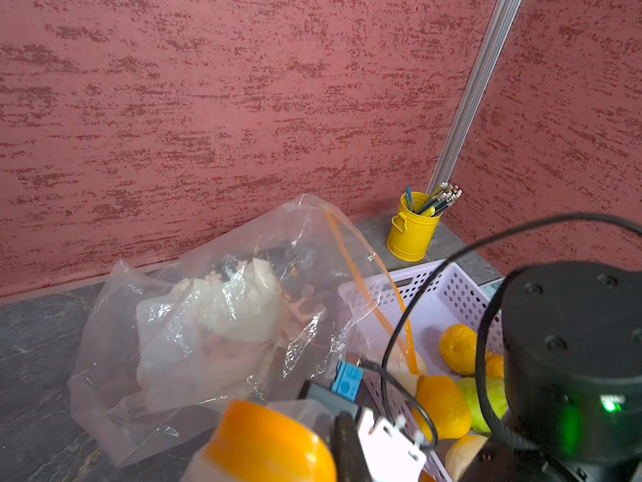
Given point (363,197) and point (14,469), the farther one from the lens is point (363,197).
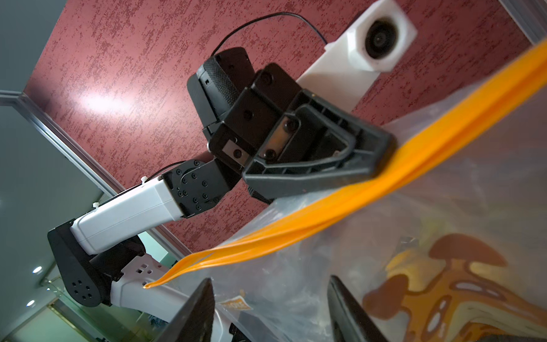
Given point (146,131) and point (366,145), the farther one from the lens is point (146,131).
